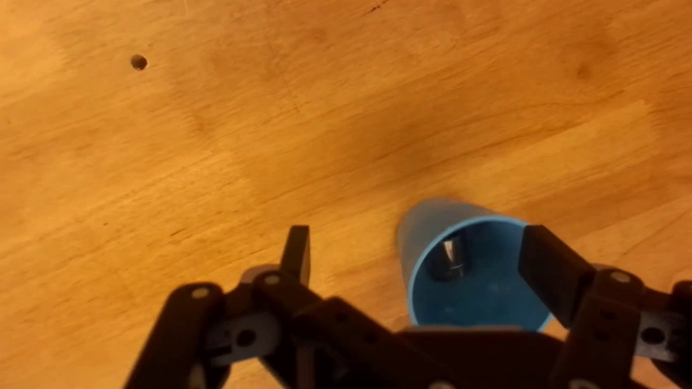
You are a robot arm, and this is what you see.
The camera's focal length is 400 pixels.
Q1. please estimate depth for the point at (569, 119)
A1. Roughly 25.9 centimetres

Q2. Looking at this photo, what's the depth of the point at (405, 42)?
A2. Roughly 24.7 centimetres

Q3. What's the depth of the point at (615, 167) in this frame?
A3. Roughly 26.6 centimetres

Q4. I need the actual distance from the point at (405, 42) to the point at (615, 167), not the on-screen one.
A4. Roughly 16.4 centimetres

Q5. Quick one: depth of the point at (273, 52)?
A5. Roughly 24.6 centimetres

